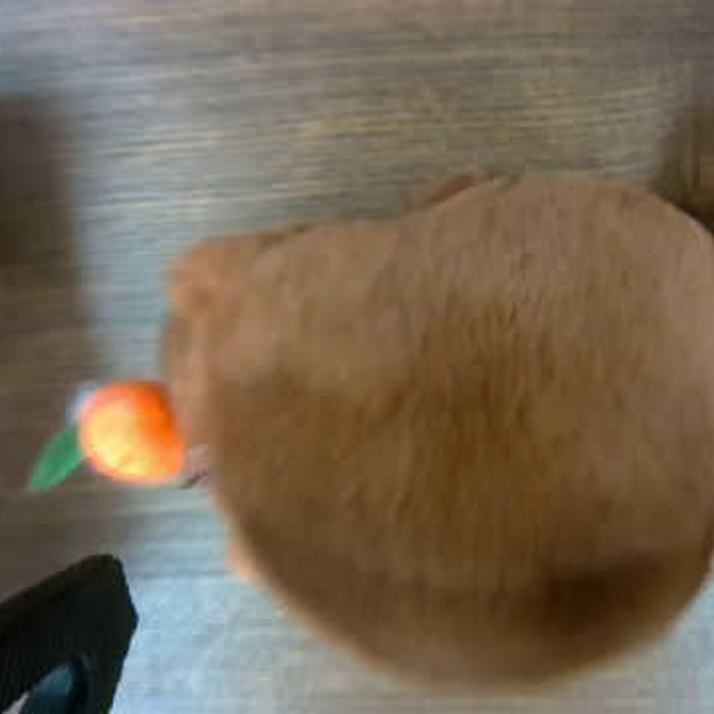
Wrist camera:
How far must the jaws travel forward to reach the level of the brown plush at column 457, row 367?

10 mm

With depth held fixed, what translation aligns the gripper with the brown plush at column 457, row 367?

right: 2 mm / up: 32 mm

